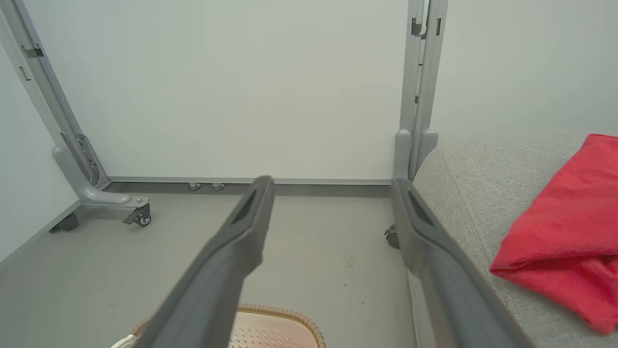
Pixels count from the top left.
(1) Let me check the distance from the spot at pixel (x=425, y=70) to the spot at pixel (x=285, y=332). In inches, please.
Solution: About 24 inches, straight-line.
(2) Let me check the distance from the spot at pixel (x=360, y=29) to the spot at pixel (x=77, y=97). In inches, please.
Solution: About 32 inches, straight-line.
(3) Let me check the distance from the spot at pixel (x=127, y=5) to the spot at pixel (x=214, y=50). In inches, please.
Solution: About 9 inches, straight-line.
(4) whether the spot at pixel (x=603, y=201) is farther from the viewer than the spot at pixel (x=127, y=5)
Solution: no
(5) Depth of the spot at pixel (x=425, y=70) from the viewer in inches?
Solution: Roughly 26 inches.
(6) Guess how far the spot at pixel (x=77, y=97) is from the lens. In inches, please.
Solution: It's roughly 33 inches from the lens.
